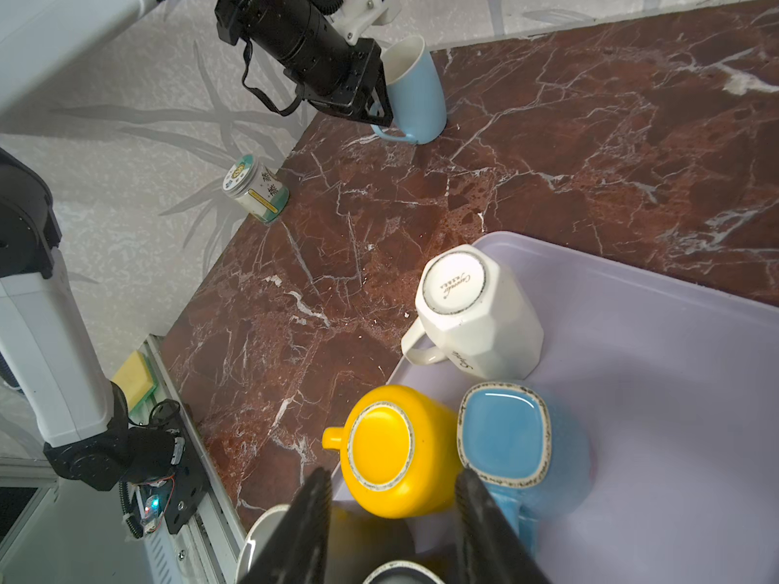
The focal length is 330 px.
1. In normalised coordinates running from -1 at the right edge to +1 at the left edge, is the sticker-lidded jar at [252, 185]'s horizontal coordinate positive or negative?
Positive.
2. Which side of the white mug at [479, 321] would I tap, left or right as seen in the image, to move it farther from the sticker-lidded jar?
Left.
